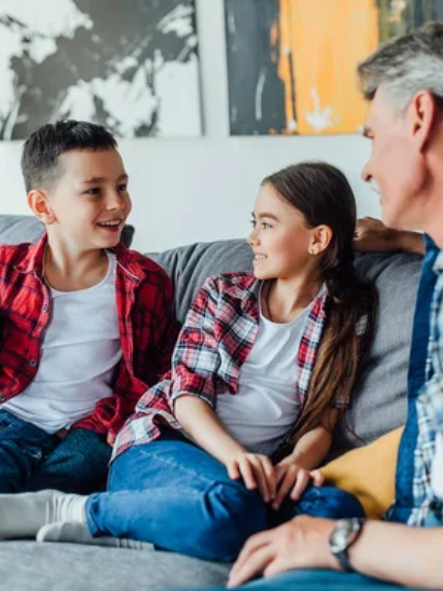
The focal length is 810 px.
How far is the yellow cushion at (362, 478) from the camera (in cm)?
146.5
